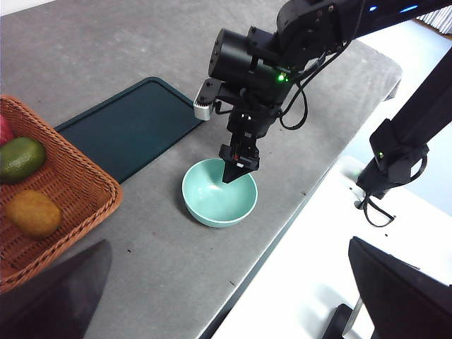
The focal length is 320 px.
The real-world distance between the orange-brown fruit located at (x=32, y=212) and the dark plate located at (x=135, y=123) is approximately 254mm.
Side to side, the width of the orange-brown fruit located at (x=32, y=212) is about 70mm.
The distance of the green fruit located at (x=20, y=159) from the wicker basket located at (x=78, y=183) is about 84mm.
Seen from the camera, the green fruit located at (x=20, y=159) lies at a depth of 465mm.
